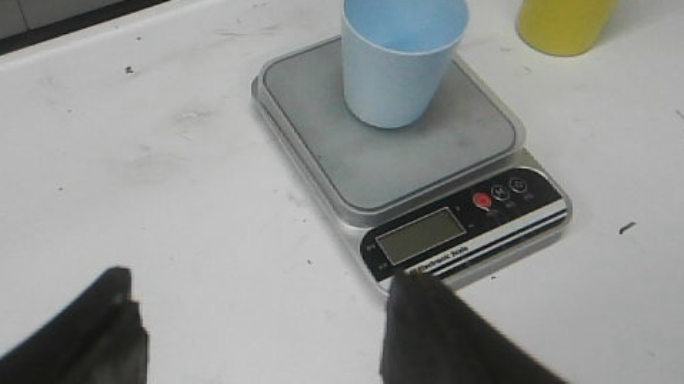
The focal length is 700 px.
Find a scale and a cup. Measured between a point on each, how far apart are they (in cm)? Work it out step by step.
Scale: pixel (440, 196), depth: about 44.9 cm
Cup: pixel (406, 14), depth: about 44.3 cm
Difference across the image: about 11.7 cm
Depth difference = 44.9 - 44.3 = 0.6 cm
Distance = sqrt(difference across the image^2 + depth difference^2) = sqrt(11.7^2 + 0.6^2) = 11.7 cm
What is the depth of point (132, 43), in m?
0.561
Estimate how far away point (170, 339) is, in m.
0.414
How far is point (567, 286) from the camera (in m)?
0.439
